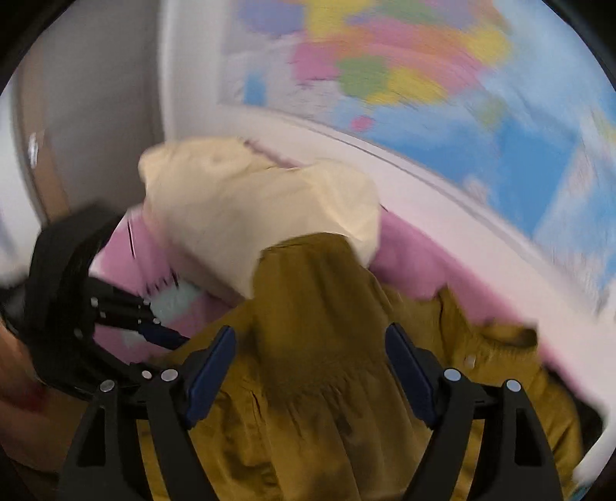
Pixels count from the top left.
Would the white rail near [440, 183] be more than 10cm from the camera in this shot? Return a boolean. True
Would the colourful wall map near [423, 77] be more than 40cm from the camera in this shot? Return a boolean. False
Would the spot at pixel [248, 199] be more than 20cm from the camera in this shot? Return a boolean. True
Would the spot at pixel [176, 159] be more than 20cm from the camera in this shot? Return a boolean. True
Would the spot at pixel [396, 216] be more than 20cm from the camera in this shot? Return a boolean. True
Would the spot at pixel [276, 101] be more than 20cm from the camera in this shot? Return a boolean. True
